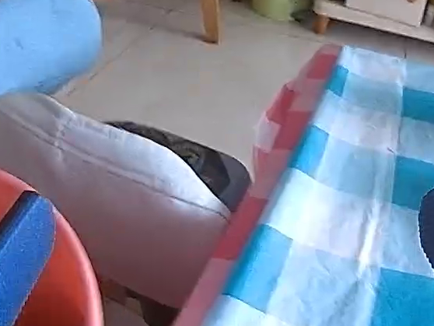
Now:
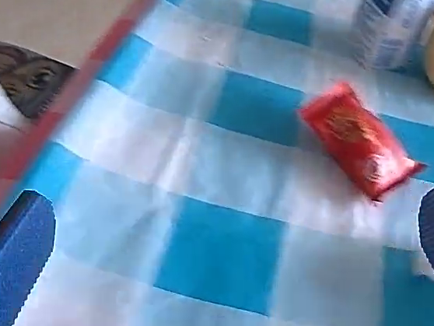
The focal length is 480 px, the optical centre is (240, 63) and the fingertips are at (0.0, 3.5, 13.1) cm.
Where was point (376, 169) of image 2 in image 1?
out of view
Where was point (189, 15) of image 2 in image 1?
[353, 106]
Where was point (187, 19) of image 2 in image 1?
[353, 109]
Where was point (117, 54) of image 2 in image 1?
[302, 143]
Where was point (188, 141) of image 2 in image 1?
[378, 220]
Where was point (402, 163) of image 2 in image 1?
out of view
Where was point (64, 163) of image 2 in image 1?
[275, 244]
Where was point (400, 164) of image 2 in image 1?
out of view
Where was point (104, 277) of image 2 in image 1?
out of view
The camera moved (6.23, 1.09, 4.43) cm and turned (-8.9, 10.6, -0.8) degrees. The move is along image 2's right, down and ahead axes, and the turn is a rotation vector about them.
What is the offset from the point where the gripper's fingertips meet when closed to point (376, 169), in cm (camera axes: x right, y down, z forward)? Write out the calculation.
Match in image 1: out of view, so can't triangulate
Depth by eye ≈ 26.4 cm
Right of the camera ≈ 7.9 cm
Down from the camera ≈ 6.1 cm
Offset = (right, down, depth) − fingertips = (7.9, 6.1, 26.4) − (0.0, 3.5, 13.1) = (7.9, 2.6, 13.3) cm
Would the fingertips close on that exact spot? no
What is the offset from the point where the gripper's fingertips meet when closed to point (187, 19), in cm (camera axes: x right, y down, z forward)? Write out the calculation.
Match in image 1: (353, 109)
Lens distortion: small
With the camera's turn undone = (353, 109) rotated by (8.9, -10.6, 0.8) degrees = (262, 35)
Parallax in x = 262 − 187 = 75 px
Pixels from centre = 262 − 240 = 22 px
Depth = (focal length × move right − pixels from centre × move ahead) ÷ parallax = (480 × 6.23 − 22 × 4.43) ÷ 75 = (2990.4 − 97.46) ÷ 75 = 2892.94 ÷ 75 = 38.6 cm
Right of the camera = (x − centre x) × depth ÷ focal length = (187 − 240) × 38.6 ÷ 480 = -4.3 cm
Down from the camera = (y − centre y) × depth ÷ focal length = (19 − 63) × 38.6 ÷ 480 = -3.5 cm
Offset = (right, down, depth) − fingertips = (-4.3, -3.5, 38.6) − (0.0, 3.5, 13.1) = (-4.3, -7.0, 25.5) cm
Would the fingertips close on that exact spot? no
